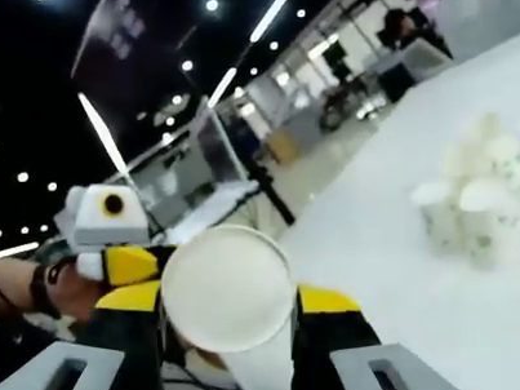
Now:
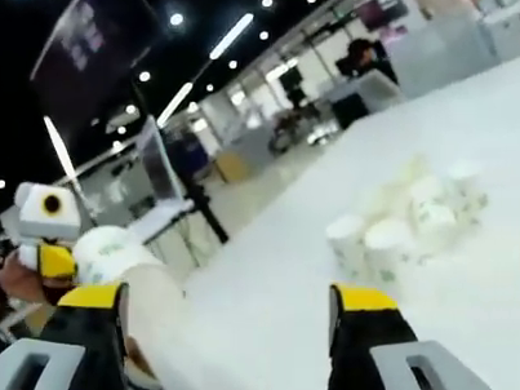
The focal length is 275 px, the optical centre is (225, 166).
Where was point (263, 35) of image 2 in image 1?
[301, 13]
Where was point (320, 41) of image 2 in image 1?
[358, 14]
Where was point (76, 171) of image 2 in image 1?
[128, 166]
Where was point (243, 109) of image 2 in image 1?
[289, 89]
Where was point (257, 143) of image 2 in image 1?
[306, 123]
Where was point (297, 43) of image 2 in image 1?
[335, 17]
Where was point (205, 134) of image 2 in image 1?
[254, 118]
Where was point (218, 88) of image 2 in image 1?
[262, 71]
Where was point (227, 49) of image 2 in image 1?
[267, 31]
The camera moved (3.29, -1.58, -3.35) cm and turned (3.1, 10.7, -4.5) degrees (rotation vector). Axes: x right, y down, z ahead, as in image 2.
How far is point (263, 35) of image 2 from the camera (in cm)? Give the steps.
In image 1: (301, 13)
Lens distortion: too large to triangulate
Estimated depth ~ 502.1 cm
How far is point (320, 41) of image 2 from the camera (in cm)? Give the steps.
In image 1: (358, 14)
Lens distortion: too large to triangulate
Estimated depth ~ 485.2 cm
